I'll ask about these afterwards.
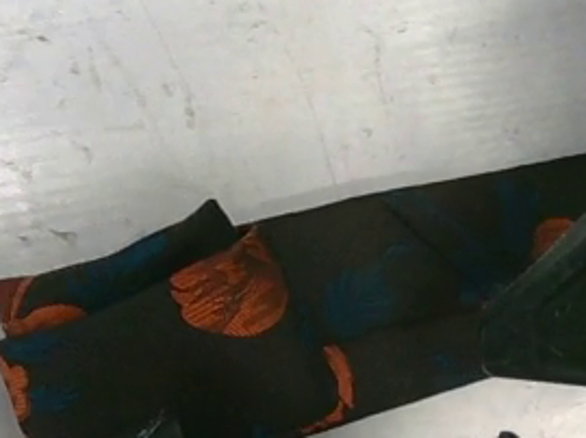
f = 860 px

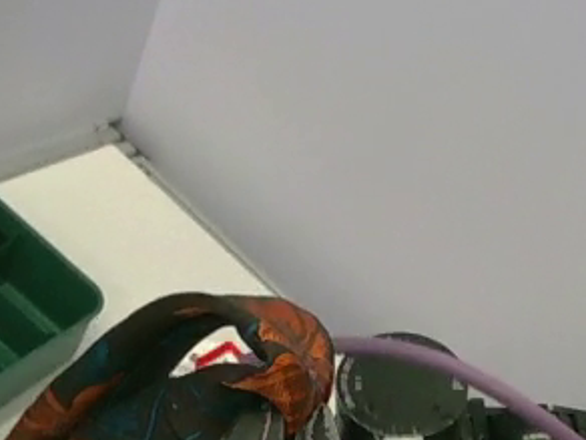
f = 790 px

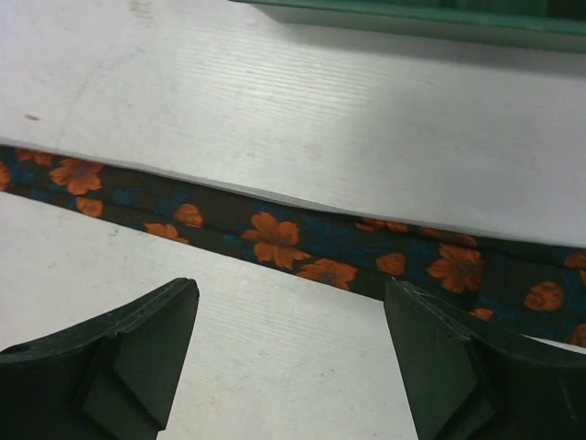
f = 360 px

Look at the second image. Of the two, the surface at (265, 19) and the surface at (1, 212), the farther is the surface at (265, 19).
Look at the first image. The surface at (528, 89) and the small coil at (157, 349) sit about 4.9 inches from each other.
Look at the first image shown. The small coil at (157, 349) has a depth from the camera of 7.0 inches.
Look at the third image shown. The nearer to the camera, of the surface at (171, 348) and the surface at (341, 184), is the surface at (171, 348).
